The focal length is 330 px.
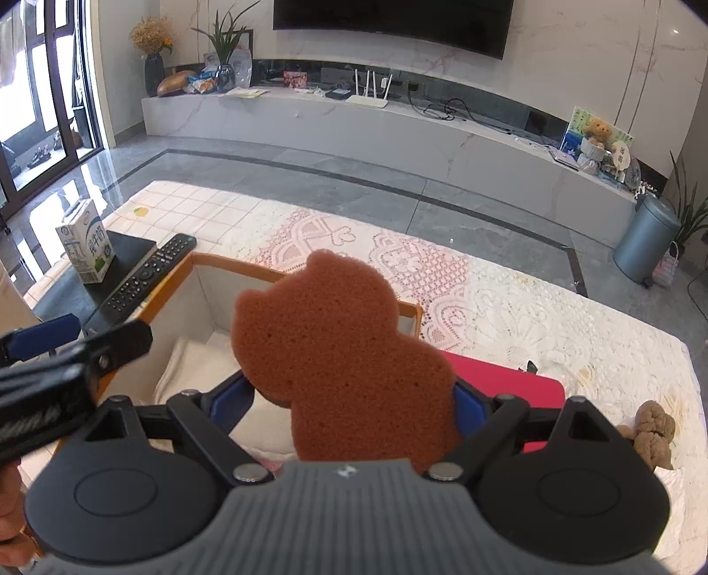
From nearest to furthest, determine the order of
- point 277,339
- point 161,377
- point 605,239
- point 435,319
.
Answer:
point 277,339
point 161,377
point 435,319
point 605,239

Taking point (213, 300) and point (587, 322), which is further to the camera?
point (587, 322)

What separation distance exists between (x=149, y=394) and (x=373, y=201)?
49.35 inches

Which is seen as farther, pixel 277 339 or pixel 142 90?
pixel 142 90

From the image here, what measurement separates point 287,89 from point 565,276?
1.730 meters

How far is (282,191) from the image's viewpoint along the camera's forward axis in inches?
53.97

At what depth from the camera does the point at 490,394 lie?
0.652 feet

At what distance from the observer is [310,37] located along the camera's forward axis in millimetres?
1402

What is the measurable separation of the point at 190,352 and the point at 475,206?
1.443 m

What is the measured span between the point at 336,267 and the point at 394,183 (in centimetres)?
148.0

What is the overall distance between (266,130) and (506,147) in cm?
126.7

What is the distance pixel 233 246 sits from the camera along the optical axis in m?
0.450

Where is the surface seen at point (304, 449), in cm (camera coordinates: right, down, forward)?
(-1.5, 5.0, 9.9)

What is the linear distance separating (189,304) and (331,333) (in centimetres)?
21.9

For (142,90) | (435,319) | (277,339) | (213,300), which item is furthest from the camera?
(142,90)

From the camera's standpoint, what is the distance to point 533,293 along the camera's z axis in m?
0.451

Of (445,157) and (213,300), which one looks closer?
(213,300)

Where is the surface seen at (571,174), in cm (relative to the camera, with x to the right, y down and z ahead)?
(105.9, -58.7, 124.0)

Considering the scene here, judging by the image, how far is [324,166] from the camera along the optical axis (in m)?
1.549

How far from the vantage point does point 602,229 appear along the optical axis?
4.350ft

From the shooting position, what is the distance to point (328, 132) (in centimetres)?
155.3

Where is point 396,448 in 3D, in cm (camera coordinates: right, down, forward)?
(1.5, 4.9, 9.8)

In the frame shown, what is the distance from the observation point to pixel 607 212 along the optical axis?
4.136 ft
